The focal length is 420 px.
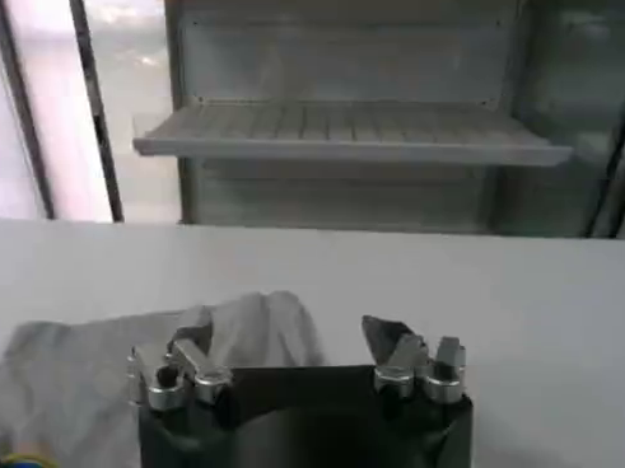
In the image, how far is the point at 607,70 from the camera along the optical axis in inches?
31.75

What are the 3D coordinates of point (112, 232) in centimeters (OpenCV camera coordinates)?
(-17.9, -0.2, 36.5)

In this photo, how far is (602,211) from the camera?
0.82m

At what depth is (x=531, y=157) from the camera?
2.901 ft

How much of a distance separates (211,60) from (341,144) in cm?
53.9

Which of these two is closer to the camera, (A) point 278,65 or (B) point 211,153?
(B) point 211,153

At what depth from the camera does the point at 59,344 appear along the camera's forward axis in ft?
0.78

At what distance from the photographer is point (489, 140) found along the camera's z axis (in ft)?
2.99

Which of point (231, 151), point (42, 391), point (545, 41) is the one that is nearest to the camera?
point (42, 391)

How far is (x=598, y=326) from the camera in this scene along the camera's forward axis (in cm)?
27.1

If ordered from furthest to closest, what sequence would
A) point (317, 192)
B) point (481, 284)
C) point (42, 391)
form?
point (317, 192), point (481, 284), point (42, 391)

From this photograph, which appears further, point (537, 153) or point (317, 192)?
point (317, 192)

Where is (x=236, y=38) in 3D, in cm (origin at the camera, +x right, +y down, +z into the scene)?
(-20.9, -52.9, 113.8)

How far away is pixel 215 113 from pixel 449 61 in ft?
2.08

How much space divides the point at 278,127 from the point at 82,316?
76.6 cm

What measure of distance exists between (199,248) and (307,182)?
95.5 cm

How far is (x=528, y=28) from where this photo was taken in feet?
3.58

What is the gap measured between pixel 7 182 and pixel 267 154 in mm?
1391

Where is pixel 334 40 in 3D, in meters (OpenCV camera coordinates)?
(0.055, -0.515, 1.133)

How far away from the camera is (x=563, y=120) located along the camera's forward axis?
942mm

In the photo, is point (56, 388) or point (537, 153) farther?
point (537, 153)

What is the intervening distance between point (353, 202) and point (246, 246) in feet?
3.21

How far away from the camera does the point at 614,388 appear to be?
22.5 cm
